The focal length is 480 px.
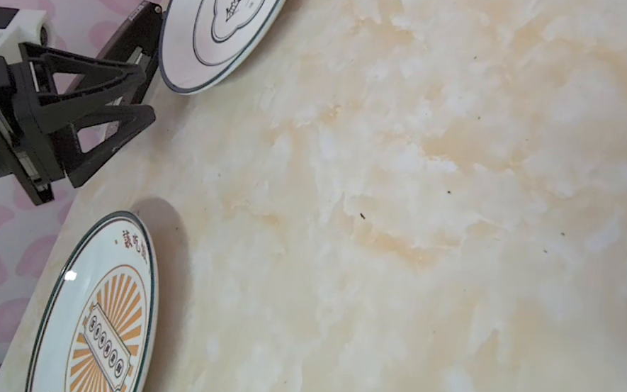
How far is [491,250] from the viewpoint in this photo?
200 mm

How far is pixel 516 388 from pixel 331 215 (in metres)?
0.129

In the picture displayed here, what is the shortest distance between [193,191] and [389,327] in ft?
0.720

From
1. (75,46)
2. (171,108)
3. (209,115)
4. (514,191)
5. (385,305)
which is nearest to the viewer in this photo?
(514,191)

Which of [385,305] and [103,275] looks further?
[103,275]

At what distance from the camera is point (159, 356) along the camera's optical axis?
13.98 inches

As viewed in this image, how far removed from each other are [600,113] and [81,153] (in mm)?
349

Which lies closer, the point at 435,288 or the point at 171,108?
the point at 435,288

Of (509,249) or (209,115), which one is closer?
(509,249)

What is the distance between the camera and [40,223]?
63.7 centimetres

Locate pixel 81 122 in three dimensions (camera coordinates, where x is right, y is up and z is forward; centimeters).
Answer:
(-17.4, 5.3, 37.3)

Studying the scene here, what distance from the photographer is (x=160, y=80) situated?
505 mm

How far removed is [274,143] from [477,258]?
0.565ft

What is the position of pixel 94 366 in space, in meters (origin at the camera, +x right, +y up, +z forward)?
(-0.175, -0.127, 0.407)

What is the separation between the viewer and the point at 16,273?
638 millimetres

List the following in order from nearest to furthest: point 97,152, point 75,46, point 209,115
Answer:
point 97,152, point 209,115, point 75,46

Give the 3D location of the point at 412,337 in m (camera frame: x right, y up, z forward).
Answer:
(0.046, -0.060, 0.216)

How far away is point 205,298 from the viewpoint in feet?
1.107

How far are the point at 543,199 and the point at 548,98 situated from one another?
0.043 m

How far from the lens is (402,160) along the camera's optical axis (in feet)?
0.813

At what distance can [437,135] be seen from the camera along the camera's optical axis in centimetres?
23.5

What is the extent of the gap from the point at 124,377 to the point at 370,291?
0.224 m

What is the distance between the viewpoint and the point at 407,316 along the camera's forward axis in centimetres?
22.1
